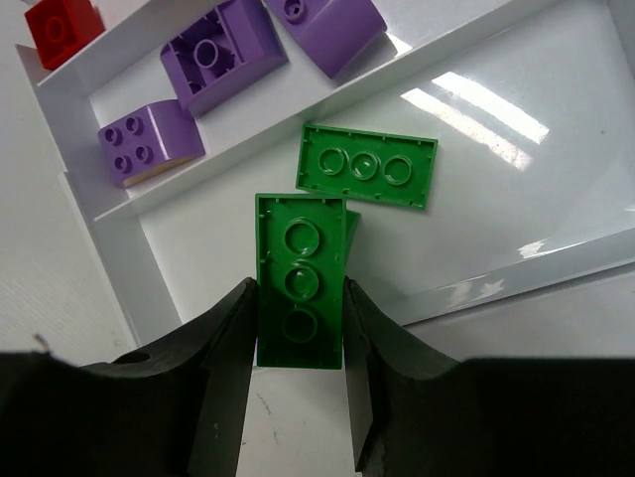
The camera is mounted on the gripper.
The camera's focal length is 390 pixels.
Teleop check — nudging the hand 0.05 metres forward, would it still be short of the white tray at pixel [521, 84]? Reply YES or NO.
YES
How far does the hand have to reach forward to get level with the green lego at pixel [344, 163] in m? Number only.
0.067
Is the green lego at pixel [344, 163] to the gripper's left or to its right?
right
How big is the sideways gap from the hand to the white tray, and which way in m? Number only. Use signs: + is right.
+0.095
